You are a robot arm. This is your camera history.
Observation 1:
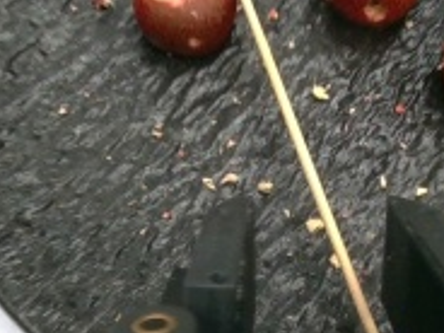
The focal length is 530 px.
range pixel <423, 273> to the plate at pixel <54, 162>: 10 cm
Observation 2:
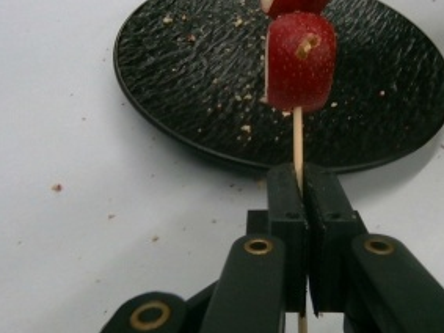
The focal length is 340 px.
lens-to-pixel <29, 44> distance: 25 cm
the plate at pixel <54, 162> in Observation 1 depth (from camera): 14 cm
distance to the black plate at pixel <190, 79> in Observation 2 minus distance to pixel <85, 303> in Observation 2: 7 cm
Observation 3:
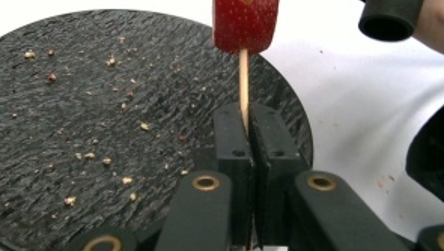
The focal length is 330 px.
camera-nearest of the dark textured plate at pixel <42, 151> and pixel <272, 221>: pixel <272, 221>
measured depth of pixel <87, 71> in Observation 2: 23 cm
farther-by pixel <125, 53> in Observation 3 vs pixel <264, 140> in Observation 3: 15 cm
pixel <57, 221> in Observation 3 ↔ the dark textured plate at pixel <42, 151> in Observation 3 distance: 4 cm
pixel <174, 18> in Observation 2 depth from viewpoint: 24 cm
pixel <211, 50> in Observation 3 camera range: 26 cm
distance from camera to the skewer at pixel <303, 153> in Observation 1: 14 cm
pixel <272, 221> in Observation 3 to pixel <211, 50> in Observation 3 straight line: 20 cm
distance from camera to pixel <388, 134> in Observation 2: 17 cm
